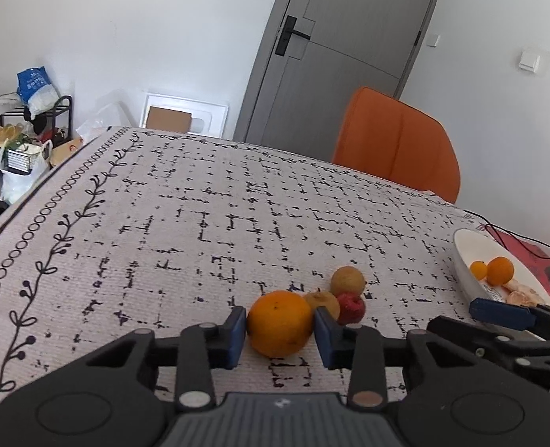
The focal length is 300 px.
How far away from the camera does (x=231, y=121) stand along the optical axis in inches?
62.39

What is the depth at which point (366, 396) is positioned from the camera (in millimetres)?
58

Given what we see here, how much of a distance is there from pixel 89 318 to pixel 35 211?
0.127 m

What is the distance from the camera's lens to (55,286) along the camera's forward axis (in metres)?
0.144

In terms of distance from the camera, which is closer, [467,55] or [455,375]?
[455,375]

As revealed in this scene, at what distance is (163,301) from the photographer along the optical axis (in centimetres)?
16.6

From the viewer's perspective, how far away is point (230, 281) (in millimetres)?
195

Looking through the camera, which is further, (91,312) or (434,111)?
(434,111)

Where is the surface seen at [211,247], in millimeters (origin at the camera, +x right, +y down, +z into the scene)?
(-48, 18, 219)

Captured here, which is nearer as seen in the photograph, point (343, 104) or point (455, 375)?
point (455, 375)

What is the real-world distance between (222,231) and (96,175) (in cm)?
15.2

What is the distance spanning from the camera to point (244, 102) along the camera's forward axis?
1.526 m

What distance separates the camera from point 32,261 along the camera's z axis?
14.9 centimetres

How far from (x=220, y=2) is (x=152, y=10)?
363 millimetres

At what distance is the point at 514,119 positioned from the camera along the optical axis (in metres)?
0.825

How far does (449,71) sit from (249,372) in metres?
1.644

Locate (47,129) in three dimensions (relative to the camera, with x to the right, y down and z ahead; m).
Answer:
(-1.285, -0.557, 1.237)
